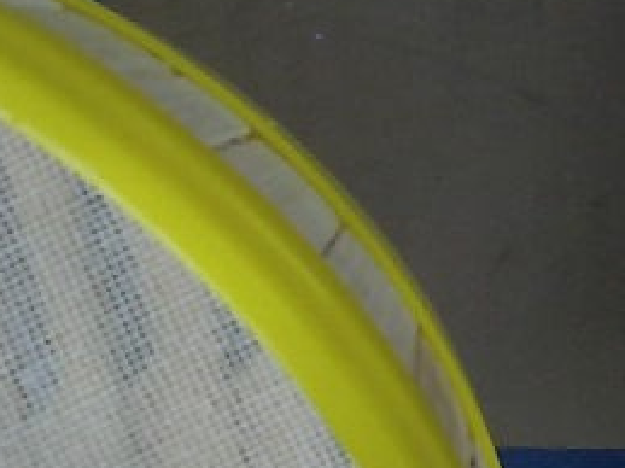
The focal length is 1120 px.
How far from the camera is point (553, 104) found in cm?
32.2

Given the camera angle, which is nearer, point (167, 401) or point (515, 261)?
point (167, 401)

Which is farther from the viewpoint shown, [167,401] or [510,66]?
[510,66]

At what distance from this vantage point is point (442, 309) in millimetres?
334

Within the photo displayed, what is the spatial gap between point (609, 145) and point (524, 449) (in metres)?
0.097

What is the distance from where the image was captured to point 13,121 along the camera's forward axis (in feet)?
0.305

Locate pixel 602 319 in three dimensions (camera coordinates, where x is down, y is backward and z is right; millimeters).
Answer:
(26, -332, 88)

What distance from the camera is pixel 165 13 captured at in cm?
32.4

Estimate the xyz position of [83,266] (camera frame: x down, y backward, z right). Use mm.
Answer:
(4, -140, -28)

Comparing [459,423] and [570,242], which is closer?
[459,423]

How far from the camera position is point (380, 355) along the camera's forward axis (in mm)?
100

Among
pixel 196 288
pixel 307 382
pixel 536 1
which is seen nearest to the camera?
pixel 307 382

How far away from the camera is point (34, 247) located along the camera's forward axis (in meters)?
0.141

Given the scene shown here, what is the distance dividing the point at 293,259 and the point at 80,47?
2.5 centimetres

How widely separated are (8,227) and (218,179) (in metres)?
0.052

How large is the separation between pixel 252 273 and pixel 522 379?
10.04 inches

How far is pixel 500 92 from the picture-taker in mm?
322

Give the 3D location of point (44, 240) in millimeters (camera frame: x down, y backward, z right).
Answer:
(1, -140, -32)

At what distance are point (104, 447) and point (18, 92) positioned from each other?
0.212ft

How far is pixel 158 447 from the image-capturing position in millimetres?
143

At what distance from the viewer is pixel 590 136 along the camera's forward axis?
0.323m

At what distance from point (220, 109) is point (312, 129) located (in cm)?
22.0

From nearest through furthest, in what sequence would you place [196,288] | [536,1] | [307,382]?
1. [307,382]
2. [196,288]
3. [536,1]
